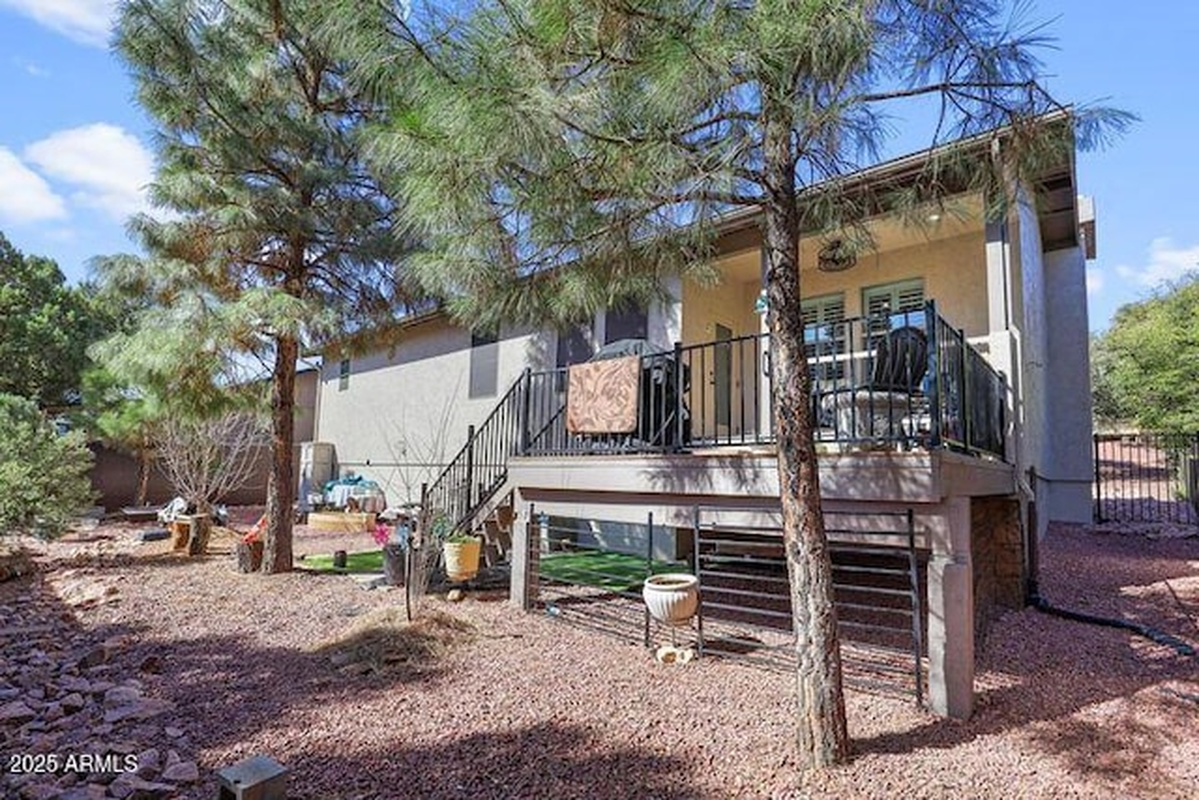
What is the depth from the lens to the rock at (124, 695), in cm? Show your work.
Edge pixels: (103, 699), (143, 693)
Real size parallel to the image plane: about 28.1 cm
Size in pixels = sqrt((143 - 103)^2 + (699 - 693)^2) = 40 px
Focal length: about 620 px
Depth = focal length * real size / size in pixels = 620 * 28.1 / 40 = 435.6 cm
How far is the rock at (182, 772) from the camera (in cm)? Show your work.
Edge pixels: (161, 774), (199, 772)
Real size parallel to the image plane: about 20.5 cm
Size in pixels = sqrt((199 - 161)^2 + (774 - 772)^2) = 38 px
Depth = focal length * real size / size in pixels = 620 * 20.5 / 38 = 334.5 cm
